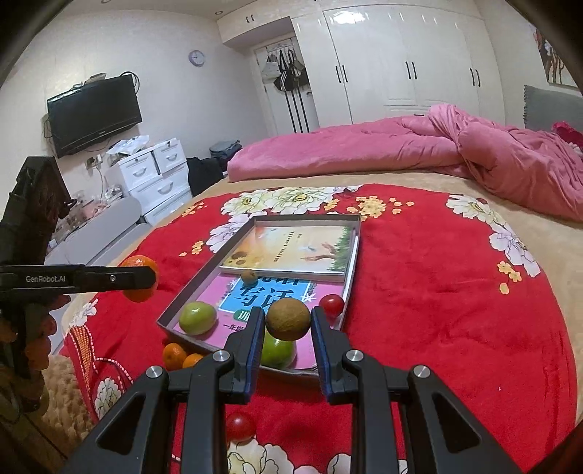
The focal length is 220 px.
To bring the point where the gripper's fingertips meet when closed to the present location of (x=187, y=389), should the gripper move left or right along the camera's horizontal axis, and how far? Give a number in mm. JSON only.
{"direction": "left", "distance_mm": 37}

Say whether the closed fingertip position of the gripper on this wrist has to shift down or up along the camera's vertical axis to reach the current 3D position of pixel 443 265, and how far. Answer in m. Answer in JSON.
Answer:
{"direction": "up", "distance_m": 0.022}

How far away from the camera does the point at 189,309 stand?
252 millimetres

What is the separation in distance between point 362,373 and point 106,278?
173mm

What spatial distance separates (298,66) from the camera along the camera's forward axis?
2.344 metres

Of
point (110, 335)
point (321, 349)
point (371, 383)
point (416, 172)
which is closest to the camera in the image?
point (371, 383)

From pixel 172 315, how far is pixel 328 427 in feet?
0.804

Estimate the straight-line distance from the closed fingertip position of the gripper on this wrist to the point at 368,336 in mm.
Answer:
131

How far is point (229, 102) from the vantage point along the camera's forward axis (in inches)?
91.08

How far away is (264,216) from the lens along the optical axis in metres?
0.463

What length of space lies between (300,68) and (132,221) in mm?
2970

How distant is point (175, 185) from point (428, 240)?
1.654 m

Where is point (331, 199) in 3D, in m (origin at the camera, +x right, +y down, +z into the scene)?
(0.100, -0.129, 0.507)

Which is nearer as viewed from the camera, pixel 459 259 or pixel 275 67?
pixel 459 259

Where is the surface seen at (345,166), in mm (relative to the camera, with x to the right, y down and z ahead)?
(190, -298, 690)

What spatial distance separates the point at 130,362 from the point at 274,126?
3.641 m

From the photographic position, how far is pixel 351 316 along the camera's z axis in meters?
0.245

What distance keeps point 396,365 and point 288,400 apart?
4.36 inches

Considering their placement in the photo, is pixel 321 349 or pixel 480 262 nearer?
pixel 321 349

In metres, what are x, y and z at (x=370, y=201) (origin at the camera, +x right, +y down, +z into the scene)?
(0.177, -0.117, 0.453)

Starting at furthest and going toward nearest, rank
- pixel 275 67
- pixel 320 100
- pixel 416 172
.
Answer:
1. pixel 275 67
2. pixel 320 100
3. pixel 416 172

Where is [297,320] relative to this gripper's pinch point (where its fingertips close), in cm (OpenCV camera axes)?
(0.3, -0.3, -1.9)

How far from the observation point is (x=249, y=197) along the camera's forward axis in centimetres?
61.8

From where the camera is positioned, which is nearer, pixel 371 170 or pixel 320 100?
pixel 371 170

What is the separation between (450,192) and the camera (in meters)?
0.452

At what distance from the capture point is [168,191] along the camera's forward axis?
141.5 centimetres

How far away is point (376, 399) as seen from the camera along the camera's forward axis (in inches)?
2.13
